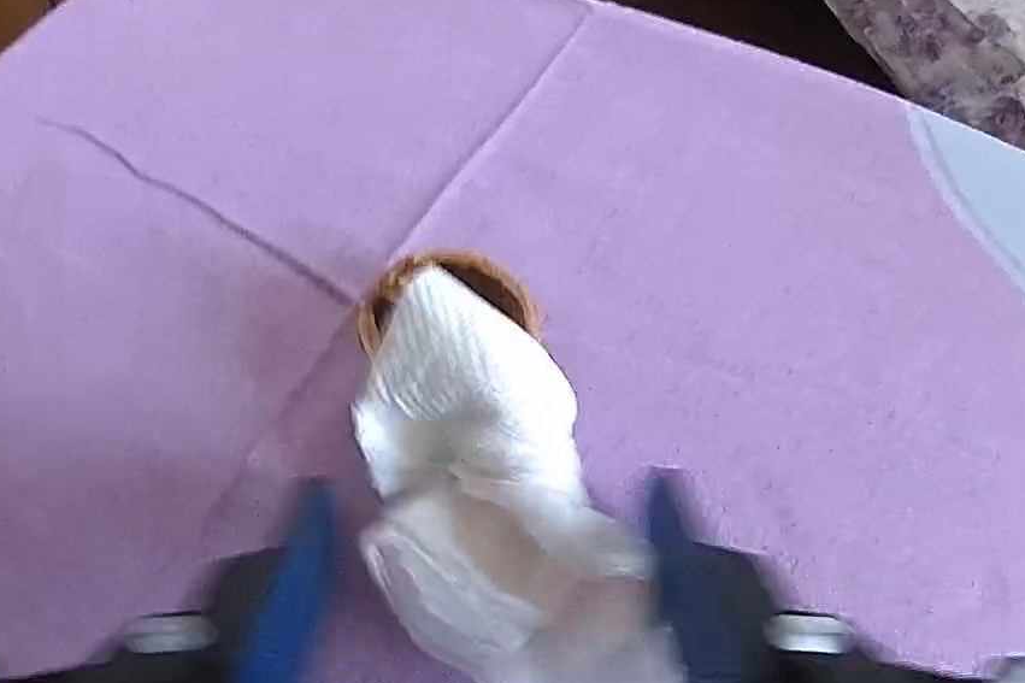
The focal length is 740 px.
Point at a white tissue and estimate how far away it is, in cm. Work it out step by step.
Pixel: (493, 558)
Edges: (374, 577), (581, 478)
Size in the image = sqrt((581 - 374)^2 + (577 - 478)^2) = 229 px
Physical size ≈ 3.6 cm
Distance from the camera = focal length * physical size / size in the image = 740 * 3.6 / 229 = 11.6 cm
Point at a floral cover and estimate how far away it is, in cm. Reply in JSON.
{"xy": [1021, 9], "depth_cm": 52.5}
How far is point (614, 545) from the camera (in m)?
0.106
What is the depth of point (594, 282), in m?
0.163
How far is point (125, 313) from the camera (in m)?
0.163
